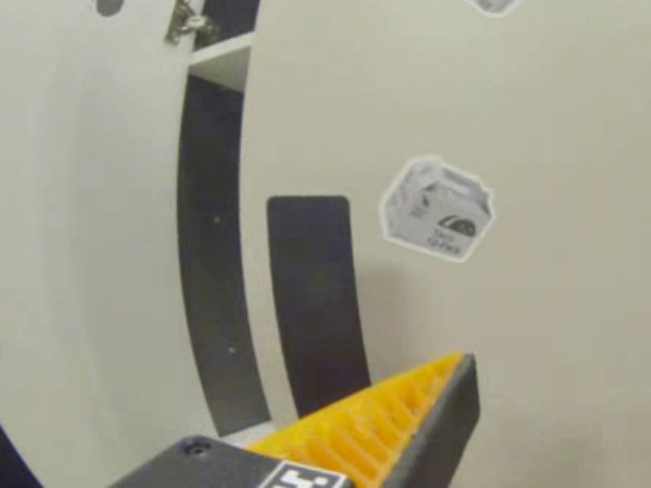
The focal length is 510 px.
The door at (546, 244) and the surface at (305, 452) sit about 7.0 in from each other.
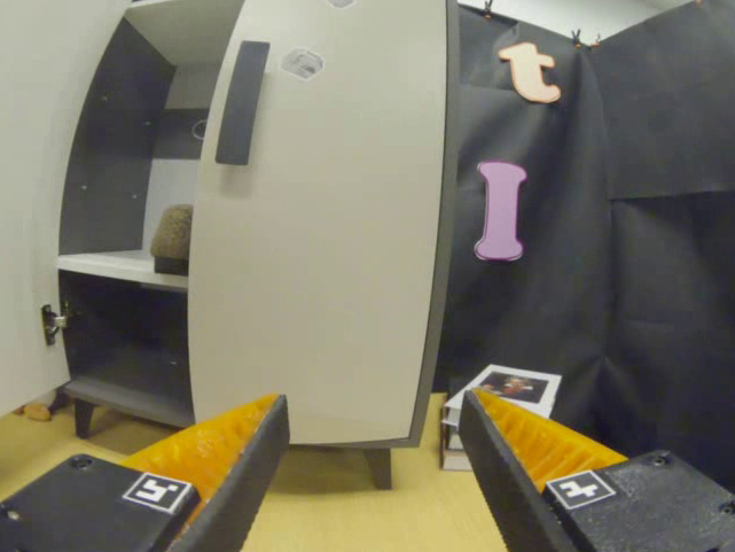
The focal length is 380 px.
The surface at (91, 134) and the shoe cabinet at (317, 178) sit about 14.4 in from each other.
